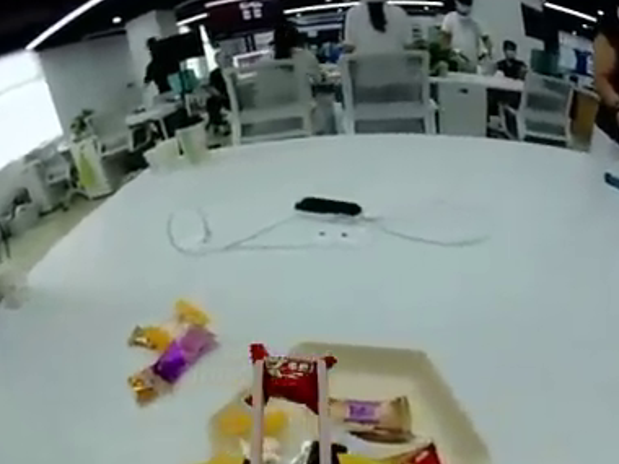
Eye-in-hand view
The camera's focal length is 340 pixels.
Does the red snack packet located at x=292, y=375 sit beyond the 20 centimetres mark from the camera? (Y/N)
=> N
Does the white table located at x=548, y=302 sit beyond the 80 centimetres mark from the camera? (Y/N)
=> N
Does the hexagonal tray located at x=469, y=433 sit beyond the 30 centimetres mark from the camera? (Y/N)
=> N
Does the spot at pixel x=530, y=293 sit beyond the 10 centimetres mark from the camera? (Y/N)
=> Y
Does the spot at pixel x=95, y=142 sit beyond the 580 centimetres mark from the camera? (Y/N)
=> N
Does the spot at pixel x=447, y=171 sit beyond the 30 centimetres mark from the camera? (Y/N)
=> Y
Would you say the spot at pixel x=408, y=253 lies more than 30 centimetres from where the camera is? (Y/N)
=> Y
